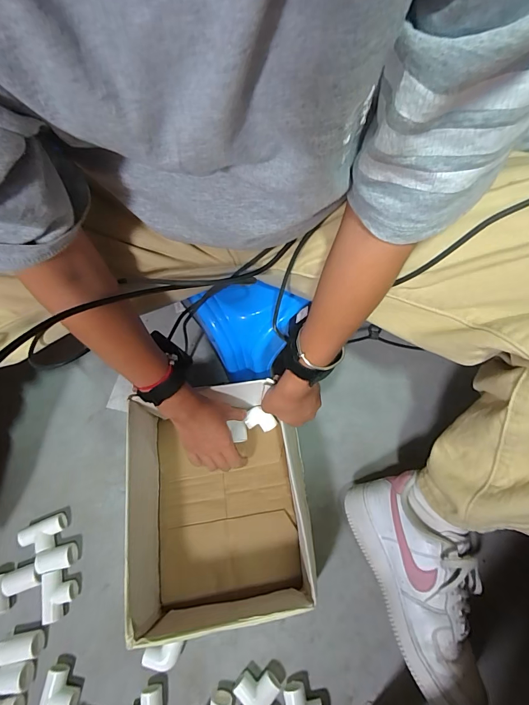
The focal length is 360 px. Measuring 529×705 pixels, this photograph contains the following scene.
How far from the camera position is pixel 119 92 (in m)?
0.172

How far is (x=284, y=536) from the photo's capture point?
0.530 m

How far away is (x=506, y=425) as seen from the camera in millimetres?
326

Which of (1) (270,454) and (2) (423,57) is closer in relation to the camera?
(2) (423,57)

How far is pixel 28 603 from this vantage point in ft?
1.746

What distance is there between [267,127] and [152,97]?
0.198 ft

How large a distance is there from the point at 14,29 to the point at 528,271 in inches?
13.37

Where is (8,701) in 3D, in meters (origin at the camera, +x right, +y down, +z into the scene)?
(-0.331, 0.451, 0.469)

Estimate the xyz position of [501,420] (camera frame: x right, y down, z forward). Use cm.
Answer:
(21.5, 6.1, 32.9)

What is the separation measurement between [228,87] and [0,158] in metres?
0.133

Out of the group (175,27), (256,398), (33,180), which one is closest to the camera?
(175,27)

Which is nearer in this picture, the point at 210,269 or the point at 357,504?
the point at 210,269

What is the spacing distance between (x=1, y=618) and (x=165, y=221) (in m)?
0.614

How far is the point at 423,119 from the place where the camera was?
0.176m

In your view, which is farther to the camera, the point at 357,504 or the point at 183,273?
the point at 357,504

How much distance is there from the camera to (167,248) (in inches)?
15.58

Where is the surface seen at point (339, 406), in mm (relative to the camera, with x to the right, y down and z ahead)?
(125, 90, 609)

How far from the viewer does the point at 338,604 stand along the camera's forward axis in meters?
0.500

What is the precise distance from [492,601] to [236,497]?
381mm

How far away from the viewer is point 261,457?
1.905ft

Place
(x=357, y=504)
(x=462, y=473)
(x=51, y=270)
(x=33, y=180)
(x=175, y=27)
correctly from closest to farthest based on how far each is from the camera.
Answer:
1. (x=175, y=27)
2. (x=33, y=180)
3. (x=51, y=270)
4. (x=462, y=473)
5. (x=357, y=504)

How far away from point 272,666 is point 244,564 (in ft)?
0.402

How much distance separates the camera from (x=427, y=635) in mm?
403
